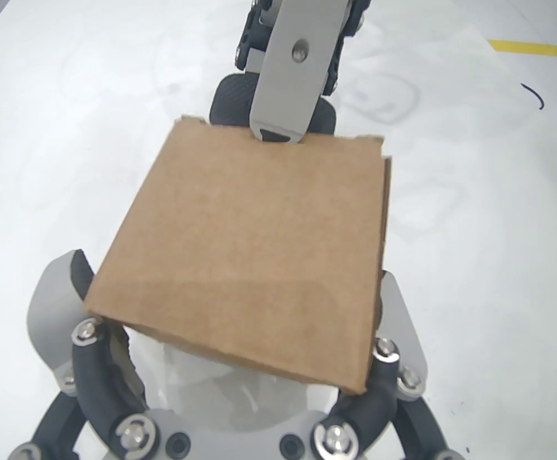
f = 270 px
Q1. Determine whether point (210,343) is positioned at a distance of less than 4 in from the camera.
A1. yes

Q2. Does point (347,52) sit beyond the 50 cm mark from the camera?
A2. no

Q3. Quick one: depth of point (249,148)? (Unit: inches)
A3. about 4.0 in

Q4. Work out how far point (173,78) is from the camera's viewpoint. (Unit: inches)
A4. about 9.7 in

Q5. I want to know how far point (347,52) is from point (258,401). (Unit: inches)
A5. about 12.4 in

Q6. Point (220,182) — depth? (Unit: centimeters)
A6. about 9.1 cm

